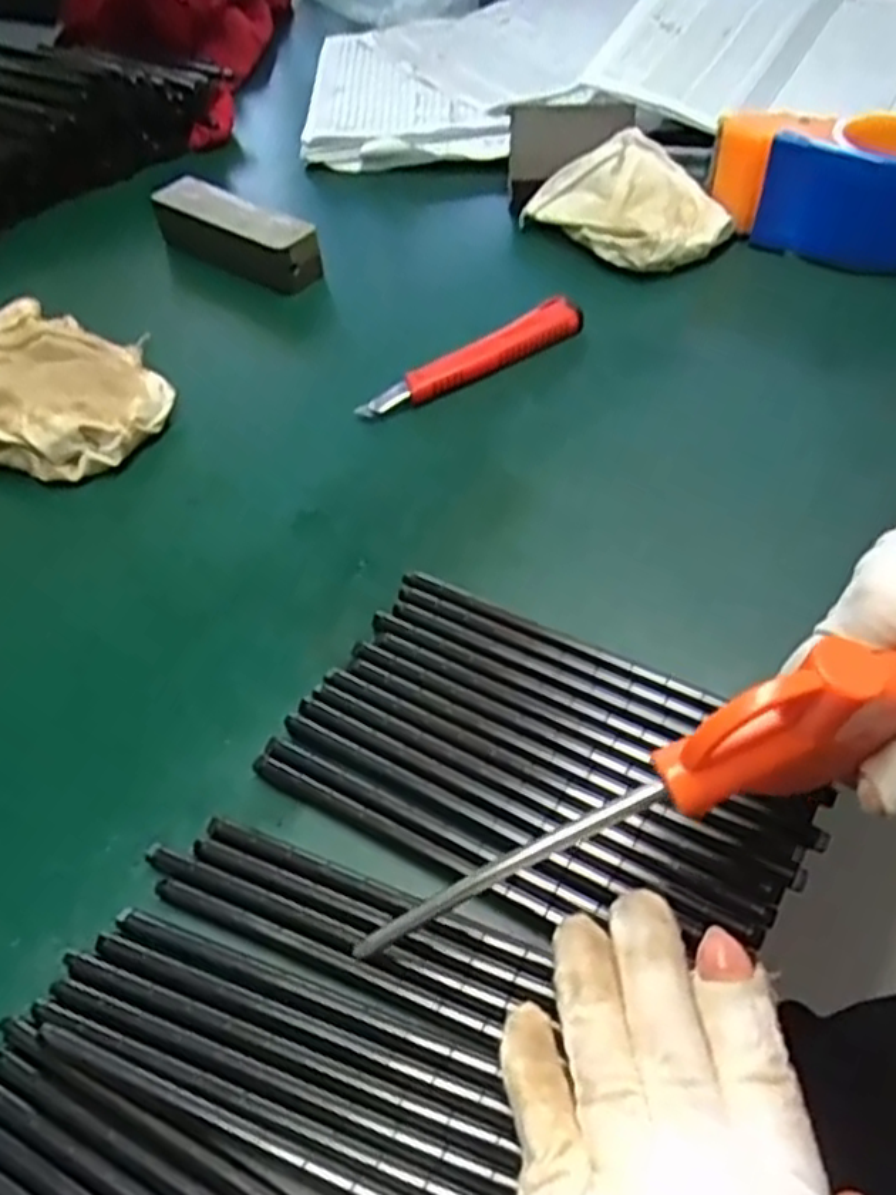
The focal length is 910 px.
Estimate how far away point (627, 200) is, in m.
0.508
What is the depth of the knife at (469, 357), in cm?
46.1
